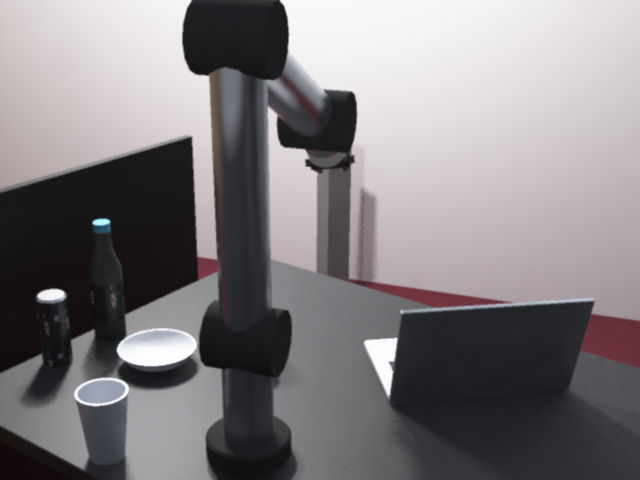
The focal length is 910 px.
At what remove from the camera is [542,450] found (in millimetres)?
1413

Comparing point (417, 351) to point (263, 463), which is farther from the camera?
point (417, 351)

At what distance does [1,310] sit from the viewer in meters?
1.835

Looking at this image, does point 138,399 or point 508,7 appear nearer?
point 138,399

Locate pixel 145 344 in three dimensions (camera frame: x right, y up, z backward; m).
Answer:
(-0.325, -0.194, -1.699)

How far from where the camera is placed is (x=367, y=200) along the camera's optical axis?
3.915 metres

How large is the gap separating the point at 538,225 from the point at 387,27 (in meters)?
1.003

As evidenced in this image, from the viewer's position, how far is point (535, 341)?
4.901 ft

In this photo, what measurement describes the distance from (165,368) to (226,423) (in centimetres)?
28.2

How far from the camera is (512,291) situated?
3841 millimetres

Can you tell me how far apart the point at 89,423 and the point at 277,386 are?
36.4 centimetres

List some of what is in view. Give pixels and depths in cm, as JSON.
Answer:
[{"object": "bowl", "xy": [156, 349], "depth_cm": 169.7}, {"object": "can", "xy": [54, 328], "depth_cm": 160.8}]

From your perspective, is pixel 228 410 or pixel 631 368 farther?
pixel 631 368

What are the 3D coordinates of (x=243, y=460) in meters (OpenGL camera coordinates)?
(-0.111, -0.321, -1.329)

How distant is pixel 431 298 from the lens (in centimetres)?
388.6

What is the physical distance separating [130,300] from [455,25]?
1968mm

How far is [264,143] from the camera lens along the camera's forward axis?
1.199 m

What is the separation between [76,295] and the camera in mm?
1989
